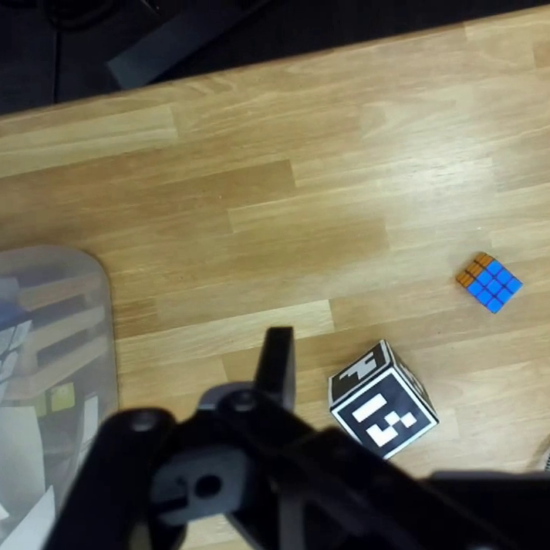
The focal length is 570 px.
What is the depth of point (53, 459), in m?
0.338
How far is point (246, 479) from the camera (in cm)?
11.6
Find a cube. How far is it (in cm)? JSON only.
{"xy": [383, 413], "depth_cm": 38.6}
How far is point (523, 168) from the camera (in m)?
0.420
